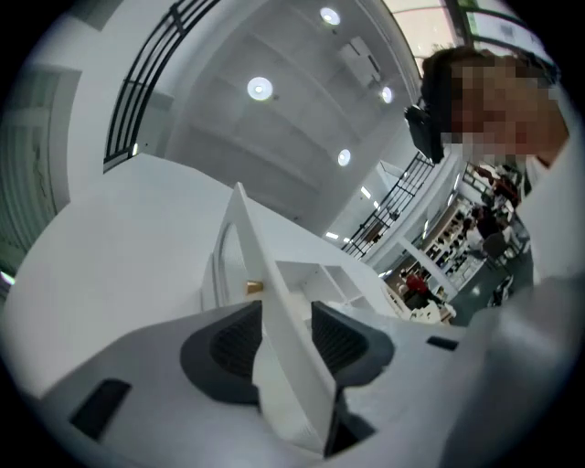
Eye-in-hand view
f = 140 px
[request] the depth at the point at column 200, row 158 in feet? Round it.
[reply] 11
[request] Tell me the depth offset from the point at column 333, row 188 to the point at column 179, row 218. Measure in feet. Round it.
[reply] -16
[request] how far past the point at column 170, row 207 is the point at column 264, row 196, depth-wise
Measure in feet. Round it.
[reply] 14
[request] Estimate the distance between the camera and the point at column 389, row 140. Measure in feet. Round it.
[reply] 15
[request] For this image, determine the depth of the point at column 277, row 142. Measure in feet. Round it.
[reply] 13
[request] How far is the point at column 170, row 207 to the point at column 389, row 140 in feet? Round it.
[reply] 24
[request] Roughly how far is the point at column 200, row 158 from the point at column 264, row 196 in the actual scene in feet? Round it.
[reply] 9
